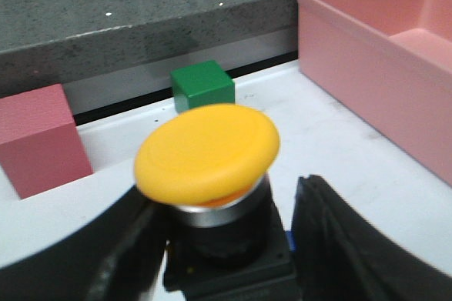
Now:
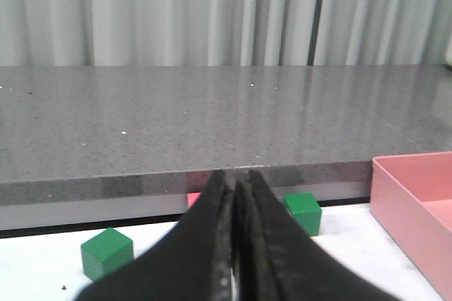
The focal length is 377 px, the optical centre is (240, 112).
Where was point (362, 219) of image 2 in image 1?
[291, 82]
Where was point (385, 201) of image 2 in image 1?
[321, 49]
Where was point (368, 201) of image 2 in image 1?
[296, 56]
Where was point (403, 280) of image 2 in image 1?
[369, 158]
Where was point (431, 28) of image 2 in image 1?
out of view
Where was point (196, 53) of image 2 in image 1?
out of view
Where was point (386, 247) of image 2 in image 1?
[333, 115]
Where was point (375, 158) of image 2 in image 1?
out of view
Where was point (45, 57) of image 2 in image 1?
out of view
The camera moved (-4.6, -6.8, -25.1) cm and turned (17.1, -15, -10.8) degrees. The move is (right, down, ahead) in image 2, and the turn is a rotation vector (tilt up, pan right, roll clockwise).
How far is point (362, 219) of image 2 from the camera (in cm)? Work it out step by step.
Same point in image 1: (291, 82)
Lens distortion: small
Corrected for the turn = (291, 82) rotated by (-17.1, 15, 10.8) degrees = (395, 219)
Shift in x = 395 − 362 = 33 px
Pixels from centre = 395 − 240 = 155 px
Depth = (focal length × move right − pixels from centre × move ahead) ÷ shift = (377 × (-4.6) − 155 × (-25.1)) ÷ 33 = (-1734.2 − (-3890.5)) ÷ 33 = 2156.3 ÷ 33 = 65.3 cm
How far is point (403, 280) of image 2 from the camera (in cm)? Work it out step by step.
Same point in image 1: (369, 158)
Lens distortion: small
Corrected for the turn = (369, 158) rotated by (-17.1, 15, 10.8) degrees = (489, 339)
Shift in x = 489 − 403 = 86 px
Pixels from centre = 489 − 240 = 249 px
Depth = (focal length × move right − pixels from centre × move ahead) ÷ shift = (377 × (-4.6) − 249 × (-25.1)) ÷ 86 = (-1734.2 − (-6249.9)) ÷ 86 = 4515.7 ÷ 86 = 52.5 cm
